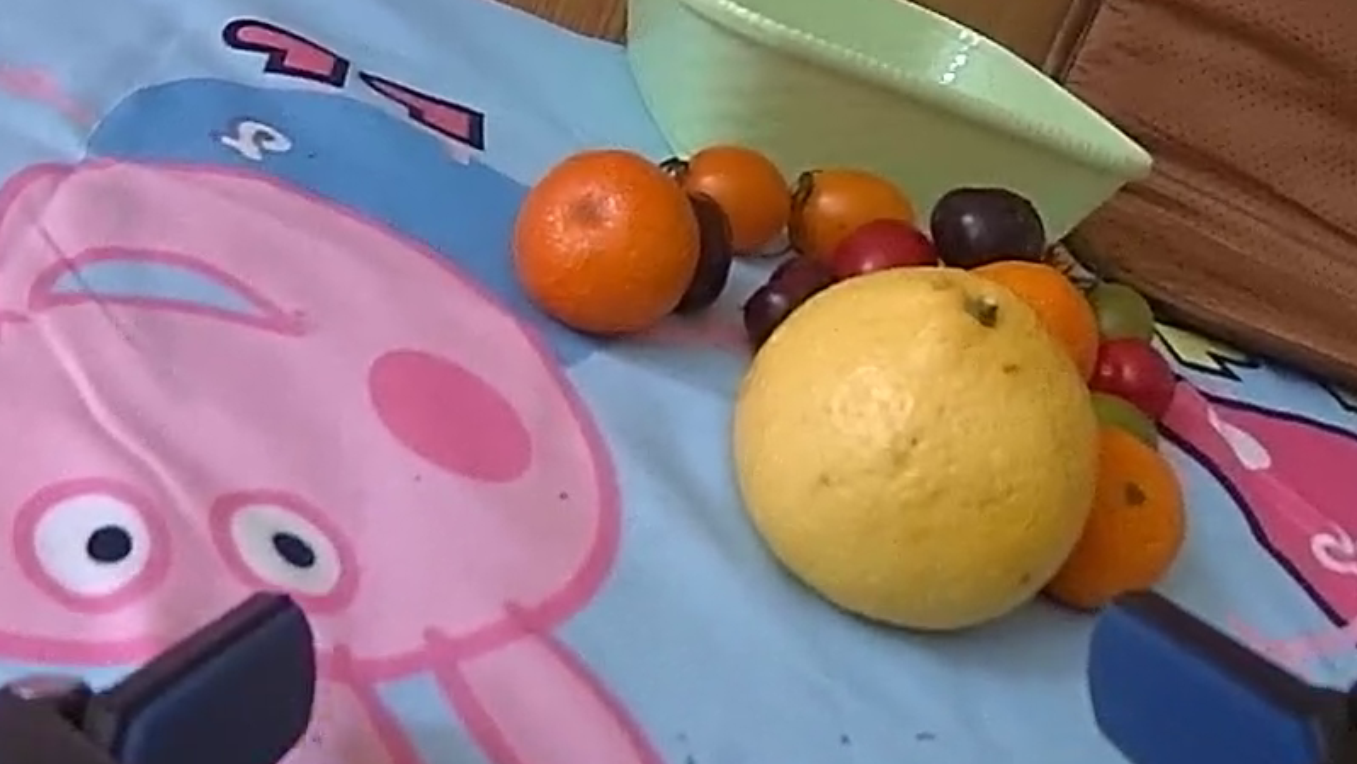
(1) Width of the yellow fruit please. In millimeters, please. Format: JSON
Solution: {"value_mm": 63}
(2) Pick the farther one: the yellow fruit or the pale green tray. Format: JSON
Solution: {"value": "pale green tray"}
